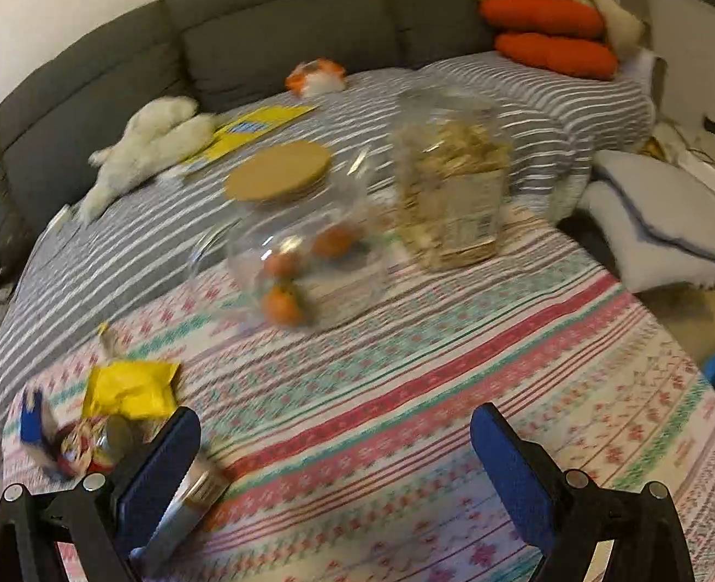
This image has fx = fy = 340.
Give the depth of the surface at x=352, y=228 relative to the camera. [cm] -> Around 25 cm.
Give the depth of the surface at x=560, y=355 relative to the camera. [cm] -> Around 22 cm.
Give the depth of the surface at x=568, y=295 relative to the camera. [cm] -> Around 26 cm.
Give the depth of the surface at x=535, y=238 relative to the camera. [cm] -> Around 32 cm.
